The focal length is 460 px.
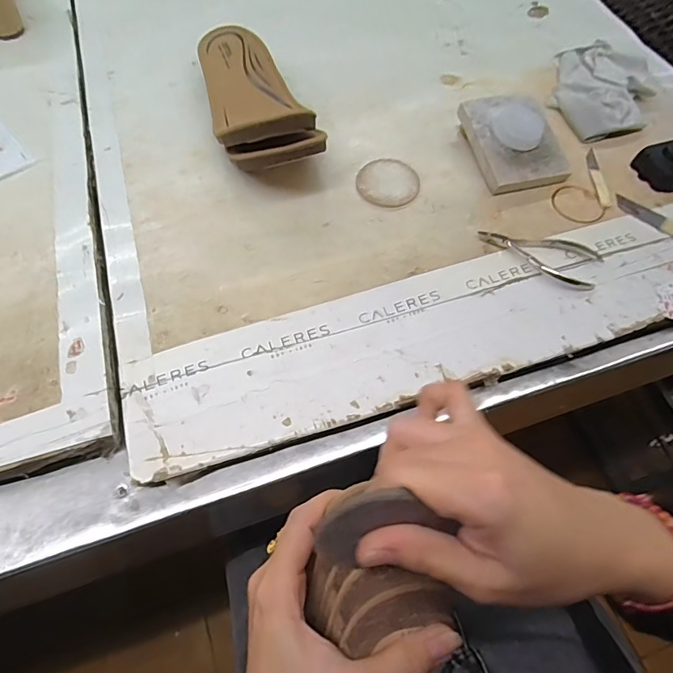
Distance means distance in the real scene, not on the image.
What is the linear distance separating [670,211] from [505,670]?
42.1 cm

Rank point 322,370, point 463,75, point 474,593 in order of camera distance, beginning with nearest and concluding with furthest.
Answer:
point 474,593
point 322,370
point 463,75

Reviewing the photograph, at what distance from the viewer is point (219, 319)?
1.198 feet

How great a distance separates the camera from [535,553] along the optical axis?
18.5cm

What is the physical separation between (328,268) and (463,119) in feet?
0.694

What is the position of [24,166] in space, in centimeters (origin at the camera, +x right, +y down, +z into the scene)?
(-29.6, -16.2, 43.7)

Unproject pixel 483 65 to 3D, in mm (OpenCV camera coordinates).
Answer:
(169, -313, 530)

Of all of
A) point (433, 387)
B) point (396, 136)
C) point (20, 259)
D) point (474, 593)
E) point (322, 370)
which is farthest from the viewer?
point (396, 136)

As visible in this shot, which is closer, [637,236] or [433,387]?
[433,387]

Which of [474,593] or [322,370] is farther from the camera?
[322,370]

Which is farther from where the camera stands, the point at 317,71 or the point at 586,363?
the point at 317,71

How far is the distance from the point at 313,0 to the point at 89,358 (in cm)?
52.3

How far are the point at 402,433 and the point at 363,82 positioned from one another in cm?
42.6

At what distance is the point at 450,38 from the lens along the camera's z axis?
1.786 feet

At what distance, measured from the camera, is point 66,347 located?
34.4 cm

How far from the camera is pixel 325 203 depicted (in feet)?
1.387

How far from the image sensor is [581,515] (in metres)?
0.206

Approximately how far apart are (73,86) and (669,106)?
644 mm

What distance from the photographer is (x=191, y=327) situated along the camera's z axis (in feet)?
1.187

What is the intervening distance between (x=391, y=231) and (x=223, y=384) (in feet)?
0.647

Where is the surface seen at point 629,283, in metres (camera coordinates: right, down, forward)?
(0.245, -0.044, 0.384)

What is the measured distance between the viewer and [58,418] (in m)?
0.317

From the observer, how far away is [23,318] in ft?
1.167
